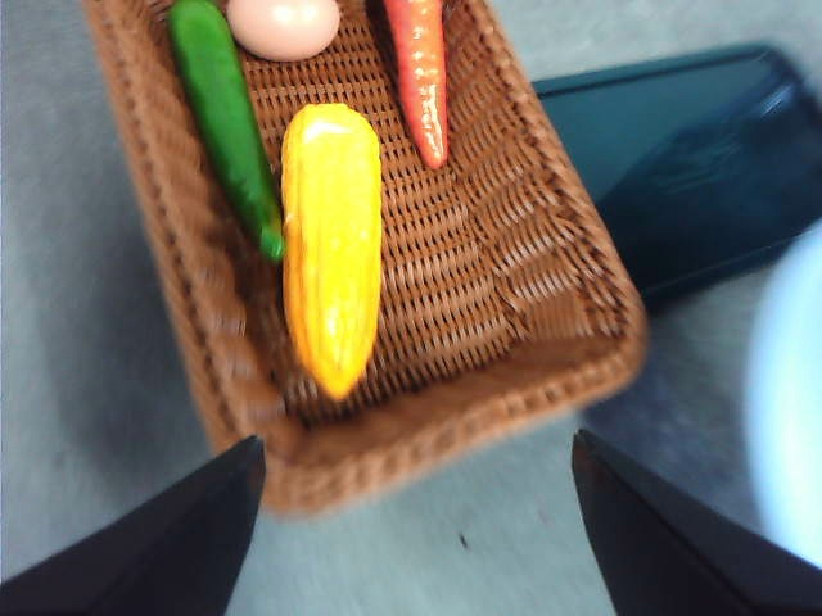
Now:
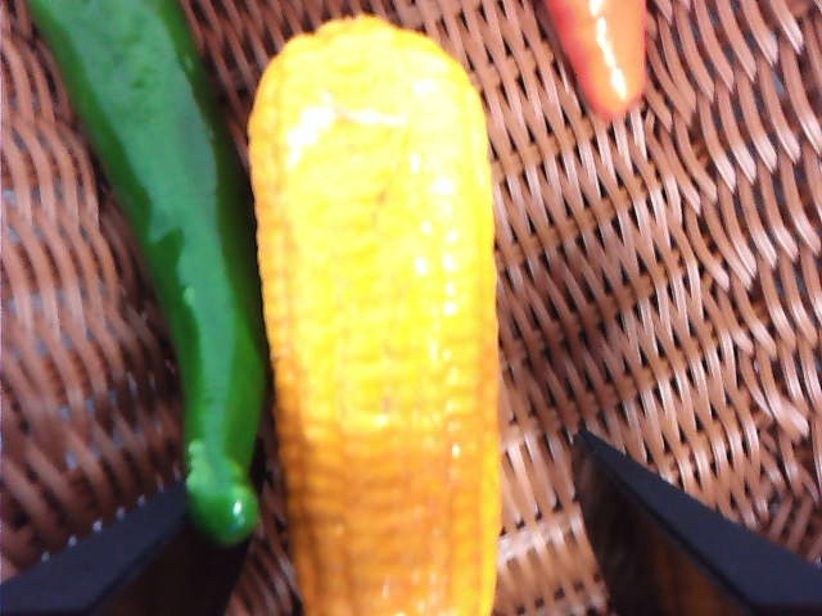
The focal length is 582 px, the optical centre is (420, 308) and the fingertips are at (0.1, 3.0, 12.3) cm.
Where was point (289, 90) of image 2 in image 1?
[307, 119]
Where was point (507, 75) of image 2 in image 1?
[390, 148]
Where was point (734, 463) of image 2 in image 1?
[493, 328]
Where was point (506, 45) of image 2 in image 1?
[389, 136]
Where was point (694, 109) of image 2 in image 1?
[469, 169]
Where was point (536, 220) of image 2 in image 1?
[401, 208]
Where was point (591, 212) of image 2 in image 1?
[426, 209]
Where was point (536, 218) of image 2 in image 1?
[401, 207]
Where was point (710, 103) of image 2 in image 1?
[475, 166]
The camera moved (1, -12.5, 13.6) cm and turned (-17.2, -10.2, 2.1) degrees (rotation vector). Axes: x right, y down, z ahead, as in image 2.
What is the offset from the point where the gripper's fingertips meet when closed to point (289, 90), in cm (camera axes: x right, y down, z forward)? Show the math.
Match in image 1: (307, 119)
Lens distortion: small
Corrected for the turn = (307, 119) rotated by (17.2, 10.2, -2.1) degrees = (392, -92)
Disparity in y = -92 - 90 = -182 px
Pixels from centre = -92 - 308 = -400 px
Depth = (focal length × move down - pixels from centre × move ahead) / disparity = (582 × (-12.5) - (-400) × 13.6) / (-182) = (-7275 - (-5440)) / (-182) = -1835 / (-182) = 10.1 cm
Right of the camera = (x - centre x) × depth / focal length = (289 - 420) × 10.1 / 582 = -2.3 cm
Down from the camera = (y - centre y) × depth / focal length = (90 - 308) × 10.1 / 582 = -3.8 cm
Offset = (right, down, depth) - fingertips = (-2.3, -3.8, 10.1) - (0.1, 3.0, 12.3) = (-2.4, -6.8, -2.2) cm
If I closed now, would that point be between the fingertips? no
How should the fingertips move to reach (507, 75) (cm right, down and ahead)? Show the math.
Match in image 1: (390, 148)
Lens distortion: small
Corrected for the turn = (390, 148) rotated by (17.2, 10.2, -2.1) degrees = (488, -67)
Disparity in y = -67 - 75 = -142 px
Pixels from centre = -67 - 308 = -375 px
Depth = (focal length × move down - pixels from centre × move ahead) / disparity = (582 × (-12.5) - (-375) × 13.6) / (-142) = (-7275 - (-5100)) / (-142) = -2175 / (-142) = 15.3 cm
Right of the camera = (x - centre x) × depth / focal length = (507 - 420) × 15.3 / 582 = 2.3 cm
Down from the camera = (y - centre y) × depth / focal length = (75 - 308) × 15.3 / 582 = -6.1 cm
Offset = (right, down, depth) - fingertips = (2.3, -6.1, 15.3) - (0.1, 3.0, 12.3) = (2.2, -9.1, 3.0) cm
If I closed now, would that point be between the fingertips? no
